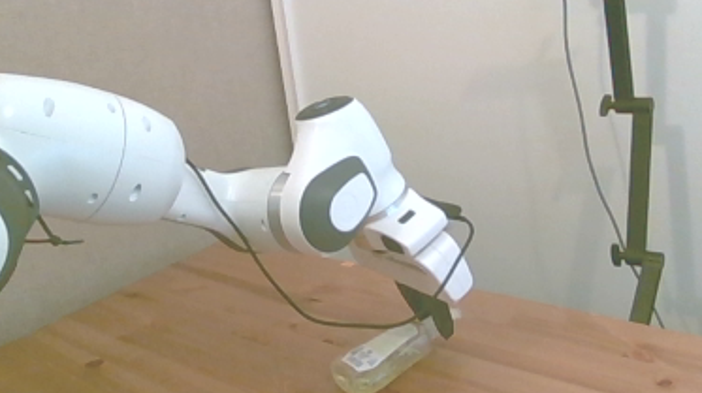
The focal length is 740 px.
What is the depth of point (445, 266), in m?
0.807
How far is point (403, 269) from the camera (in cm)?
87.7
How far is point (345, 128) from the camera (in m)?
0.783
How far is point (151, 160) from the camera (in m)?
0.584
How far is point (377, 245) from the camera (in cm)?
83.7
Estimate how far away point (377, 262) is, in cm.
93.1
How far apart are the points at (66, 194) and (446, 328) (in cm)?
53.9
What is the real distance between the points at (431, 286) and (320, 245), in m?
0.167
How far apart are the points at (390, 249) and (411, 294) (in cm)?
13.1
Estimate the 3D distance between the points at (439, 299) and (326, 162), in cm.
25.8
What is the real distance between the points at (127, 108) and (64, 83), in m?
0.049
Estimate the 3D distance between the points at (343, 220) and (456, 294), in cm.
16.7
